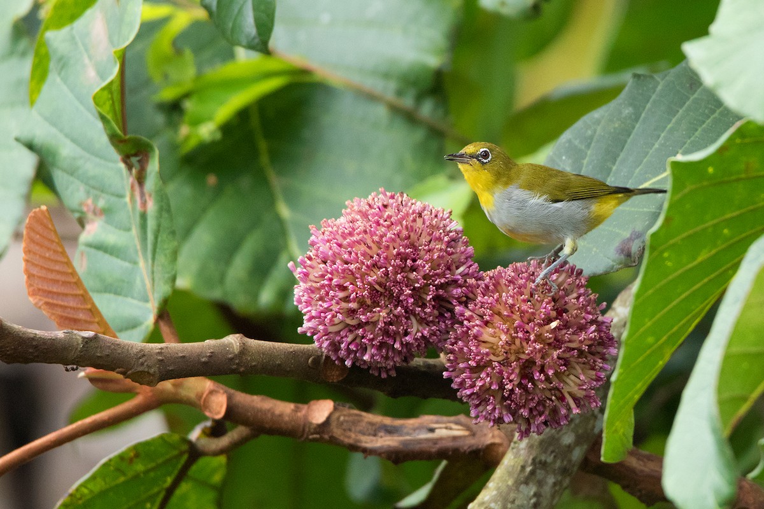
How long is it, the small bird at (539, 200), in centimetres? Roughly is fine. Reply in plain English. It's 10 centimetres long.
